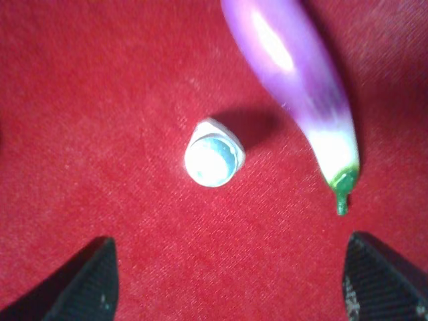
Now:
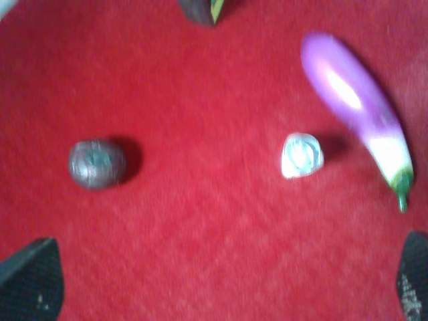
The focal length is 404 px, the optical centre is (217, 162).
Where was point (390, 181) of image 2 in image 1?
[330, 180]
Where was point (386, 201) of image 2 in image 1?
[322, 197]
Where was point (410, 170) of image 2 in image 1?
[356, 165]
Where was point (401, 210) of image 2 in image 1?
[340, 212]
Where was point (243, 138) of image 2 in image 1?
[141, 109]
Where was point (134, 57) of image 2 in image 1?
out of view
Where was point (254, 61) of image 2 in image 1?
out of view
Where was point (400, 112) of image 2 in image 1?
[352, 82]
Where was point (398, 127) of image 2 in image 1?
[346, 110]
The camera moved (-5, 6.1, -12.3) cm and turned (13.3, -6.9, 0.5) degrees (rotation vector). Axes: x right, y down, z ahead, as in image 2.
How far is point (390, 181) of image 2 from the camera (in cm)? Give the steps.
In image 1: (330, 180)
Lens distortion: small
Without the rotation = (330, 180) rotated by (-13.3, 6.9, -0.5) degrees = (391, 278)
Parallax in y = 278 - 181 = 97 px
Pixels from centre = 278 - 162 = 116 px
Depth = (focal length · move down - pixels from centre · move ahead) / parallax = (404 · 6.1 - 116 · (-12.3)) / 97 = (2464.4 - (-1426.8)) / 97 = 3891.2 / 97 = 40.1 cm
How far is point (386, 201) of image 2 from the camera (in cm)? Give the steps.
In image 1: (322, 197)
Lens distortion: small
Without the rotation = (322, 197) rotated by (-13.3, 6.9, -0.5) degrees = (384, 298)
Parallax in y = 298 - 201 = 97 px
Pixels from centre = 298 - 162 = 136 px
Depth = (focal length · move down - pixels from centre · move ahead) / parallax = (404 · 6.1 - 136 · (-12.3)) / 97 = (2464.4 - (-1672.8)) / 97 = 4137.2 / 97 = 42.7 cm
